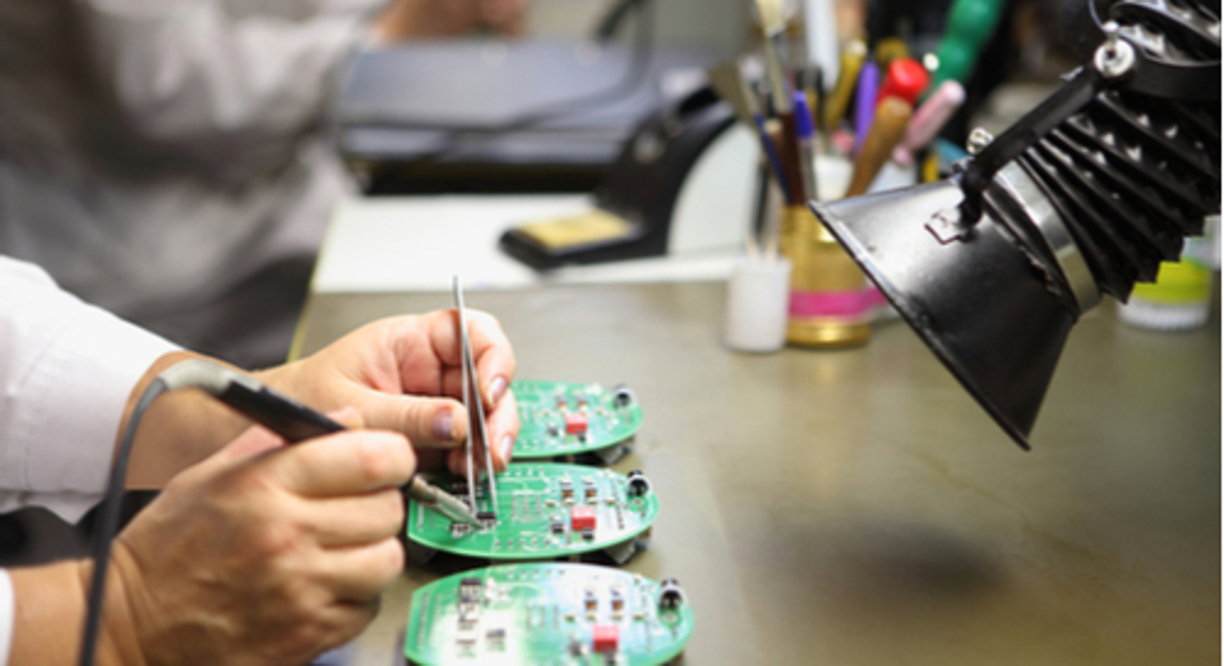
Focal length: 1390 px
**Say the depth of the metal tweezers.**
65.5 cm.

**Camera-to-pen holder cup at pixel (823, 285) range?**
86.3 cm.

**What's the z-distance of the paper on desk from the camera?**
107.7 cm.

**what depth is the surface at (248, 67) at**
129.4 cm.

